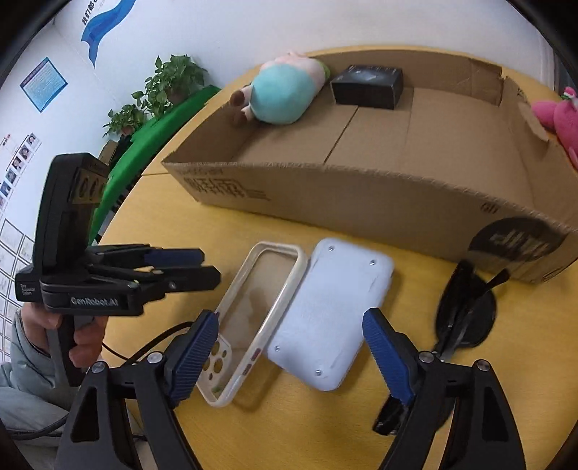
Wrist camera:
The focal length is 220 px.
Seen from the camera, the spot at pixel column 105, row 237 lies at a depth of 468 millimetres.
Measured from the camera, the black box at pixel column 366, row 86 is 240 millimetres away.
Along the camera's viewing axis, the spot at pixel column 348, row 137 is 251 millimetres out.
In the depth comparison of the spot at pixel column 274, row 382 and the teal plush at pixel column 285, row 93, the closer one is the spot at pixel column 274, row 382.
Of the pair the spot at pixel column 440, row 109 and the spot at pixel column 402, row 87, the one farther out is the spot at pixel column 402, row 87.
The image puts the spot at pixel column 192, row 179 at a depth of 232 millimetres.
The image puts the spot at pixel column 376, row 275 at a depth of 145 millimetres.
